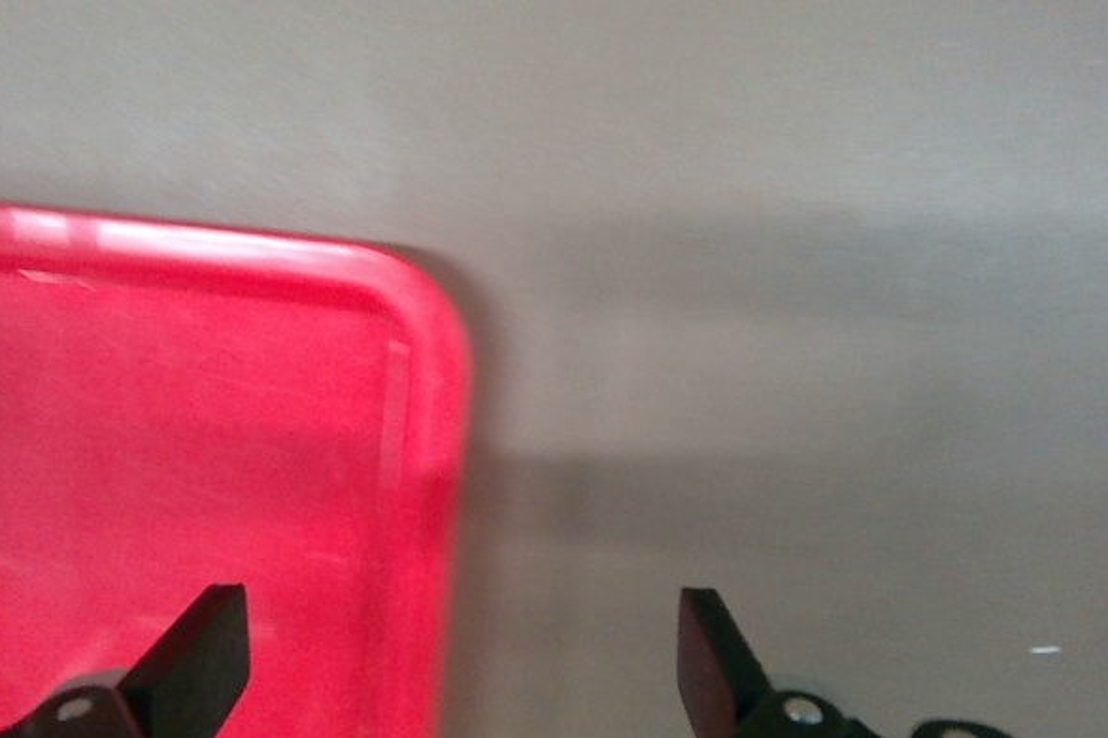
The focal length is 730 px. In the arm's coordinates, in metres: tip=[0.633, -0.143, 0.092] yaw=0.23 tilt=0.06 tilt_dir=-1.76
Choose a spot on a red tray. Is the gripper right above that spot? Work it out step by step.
Red tray: at (438, 461)
Going straight down, the gripper lands at: (487, 492)
Offset right in the image ~ -0.013 m
Offset up in the image ~ 0.020 m
Image right, in the arm's axes = (cos(yaw), sin(yaw)) = (cos(0.23), sin(0.23)) = (0.974, 0.228)
Image up, in the arm's axes = (-sin(yaw), cos(yaw)) = (-0.228, 0.974)
Move = offset right * image right + offset up * image up = -0.013 * (0.974, 0.228) + 0.020 * (-0.228, 0.974) = (-0.017, 0.017) m
Target = tip + move = (0.633, -0.143) + (-0.017, 0.017) = (0.616, -0.126) m
Distance to move = sqrt((-0.017)**2 + 0.017**2) = 0.024 m
Lined up (within 0.02 m)? 0.024 >= 0.02, so no
